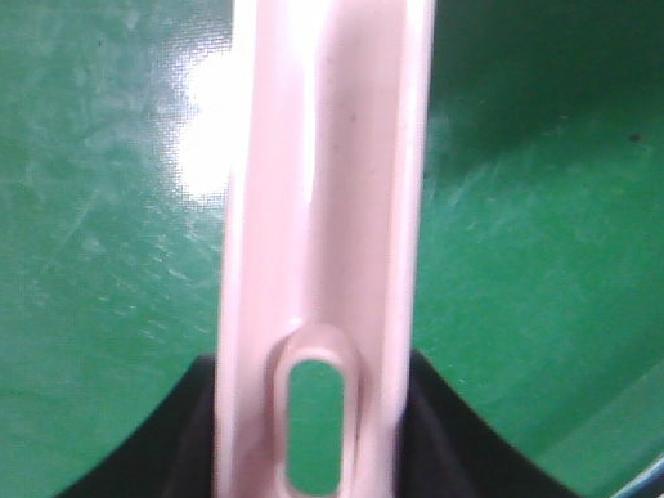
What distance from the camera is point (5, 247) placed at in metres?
0.24

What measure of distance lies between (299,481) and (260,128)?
0.561 feet

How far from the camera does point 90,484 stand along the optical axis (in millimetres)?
75

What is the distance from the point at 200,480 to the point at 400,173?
0.188ft

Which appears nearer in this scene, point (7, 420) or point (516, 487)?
point (516, 487)

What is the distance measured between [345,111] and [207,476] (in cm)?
6.8

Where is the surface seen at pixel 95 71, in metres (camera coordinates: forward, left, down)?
(0.201, 0.076, -0.057)

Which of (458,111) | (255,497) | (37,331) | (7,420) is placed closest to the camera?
(255,497)

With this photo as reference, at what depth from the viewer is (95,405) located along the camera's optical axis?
0.27 m

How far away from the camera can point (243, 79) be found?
105 mm

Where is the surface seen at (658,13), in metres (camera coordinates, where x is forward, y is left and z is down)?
(0.175, -0.087, -0.063)

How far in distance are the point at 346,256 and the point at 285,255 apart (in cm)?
1.2

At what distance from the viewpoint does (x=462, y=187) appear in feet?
0.67

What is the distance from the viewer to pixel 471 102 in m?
0.19

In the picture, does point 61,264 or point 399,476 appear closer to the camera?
point 399,476

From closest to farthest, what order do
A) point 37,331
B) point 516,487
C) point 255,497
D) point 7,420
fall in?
point 516,487 → point 255,497 → point 37,331 → point 7,420

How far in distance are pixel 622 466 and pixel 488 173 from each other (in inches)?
4.94

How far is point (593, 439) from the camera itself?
238 millimetres

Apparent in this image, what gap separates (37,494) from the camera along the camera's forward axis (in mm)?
299

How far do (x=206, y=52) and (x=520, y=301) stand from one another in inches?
5.15

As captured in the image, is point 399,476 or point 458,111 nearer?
point 399,476

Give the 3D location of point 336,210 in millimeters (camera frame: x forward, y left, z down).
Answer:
(119, -1, -7)

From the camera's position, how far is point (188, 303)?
9.32 inches
